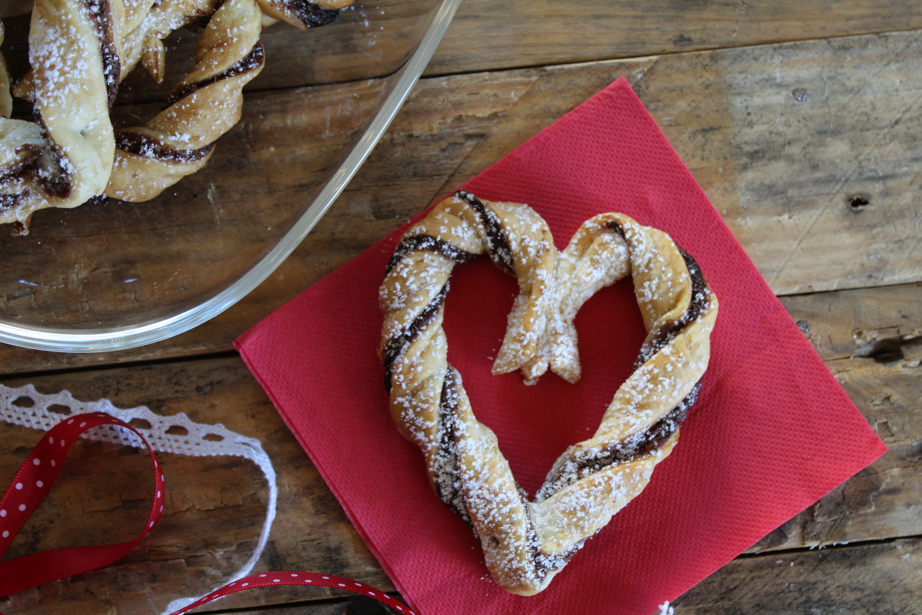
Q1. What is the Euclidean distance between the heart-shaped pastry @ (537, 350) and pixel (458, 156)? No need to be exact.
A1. 0.08 metres

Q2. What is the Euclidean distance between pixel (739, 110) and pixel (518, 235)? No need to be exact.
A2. 0.11 metres

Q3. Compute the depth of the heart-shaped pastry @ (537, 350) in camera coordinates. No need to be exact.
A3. 0.31 metres

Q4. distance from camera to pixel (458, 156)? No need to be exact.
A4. 0.33 metres

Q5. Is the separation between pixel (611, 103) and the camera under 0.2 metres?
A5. no

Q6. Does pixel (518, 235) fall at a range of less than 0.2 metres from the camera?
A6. no

